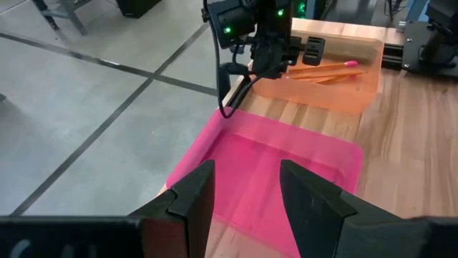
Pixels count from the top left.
How far does the TCP still need to travel forward to reach the level of the pink bin located at (247, 140) in millimetres? Just the number.
335
fingers to the orange bin located at (346, 95) how far
Measure in millimetres. Just the number.
408
